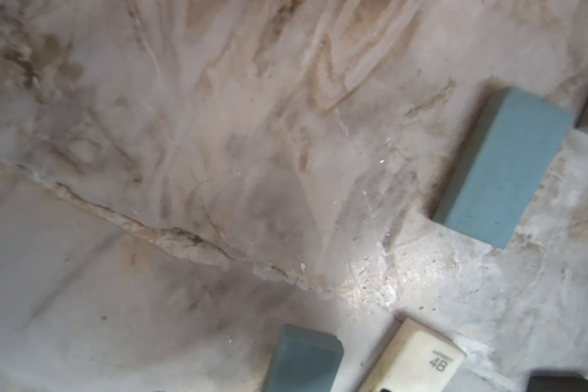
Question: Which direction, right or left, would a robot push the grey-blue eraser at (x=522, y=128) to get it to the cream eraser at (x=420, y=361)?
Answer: Left.

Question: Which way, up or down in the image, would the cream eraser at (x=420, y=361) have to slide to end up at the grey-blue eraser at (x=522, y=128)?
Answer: Up.

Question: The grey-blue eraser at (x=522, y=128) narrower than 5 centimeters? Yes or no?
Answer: Yes.

